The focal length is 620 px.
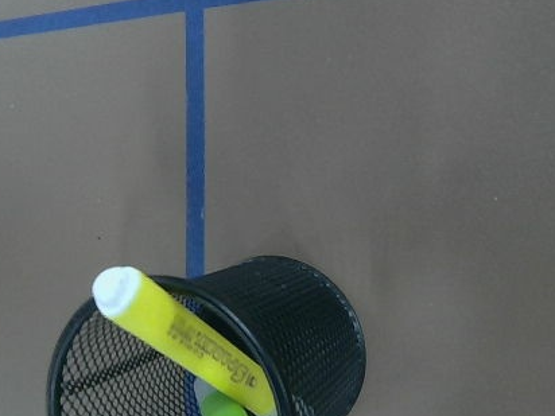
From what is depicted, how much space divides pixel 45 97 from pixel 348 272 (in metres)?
0.188

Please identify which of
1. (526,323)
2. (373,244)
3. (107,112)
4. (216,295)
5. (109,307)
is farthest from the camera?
(107,112)

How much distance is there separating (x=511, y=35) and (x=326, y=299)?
0.126 meters

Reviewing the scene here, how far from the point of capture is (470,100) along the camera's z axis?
24.8 cm

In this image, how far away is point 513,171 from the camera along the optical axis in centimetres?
24.3

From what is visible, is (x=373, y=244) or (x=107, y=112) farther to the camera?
(x=107, y=112)

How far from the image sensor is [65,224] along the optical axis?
0.326 metres

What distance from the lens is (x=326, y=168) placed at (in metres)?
0.271

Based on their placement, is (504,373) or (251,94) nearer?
(504,373)

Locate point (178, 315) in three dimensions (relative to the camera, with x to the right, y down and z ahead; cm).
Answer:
(-3.1, 3.4, 19.4)

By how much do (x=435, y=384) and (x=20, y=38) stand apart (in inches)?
10.80

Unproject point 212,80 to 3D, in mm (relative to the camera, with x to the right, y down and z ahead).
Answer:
(-31, -60, 290)

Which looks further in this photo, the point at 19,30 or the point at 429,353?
the point at 19,30

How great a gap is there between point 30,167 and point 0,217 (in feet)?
0.118

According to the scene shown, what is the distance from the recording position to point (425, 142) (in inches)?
10.04

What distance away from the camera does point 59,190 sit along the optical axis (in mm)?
327

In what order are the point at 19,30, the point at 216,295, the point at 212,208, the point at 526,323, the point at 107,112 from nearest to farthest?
the point at 216,295
the point at 526,323
the point at 212,208
the point at 107,112
the point at 19,30

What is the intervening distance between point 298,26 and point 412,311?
0.132m

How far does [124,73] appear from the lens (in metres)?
0.308

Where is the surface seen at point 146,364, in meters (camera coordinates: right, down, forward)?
(-0.062, 0.073, 0.292)

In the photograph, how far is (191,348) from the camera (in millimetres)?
201

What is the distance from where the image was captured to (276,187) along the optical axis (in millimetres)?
280

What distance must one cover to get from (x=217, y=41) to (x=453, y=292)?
0.153 meters
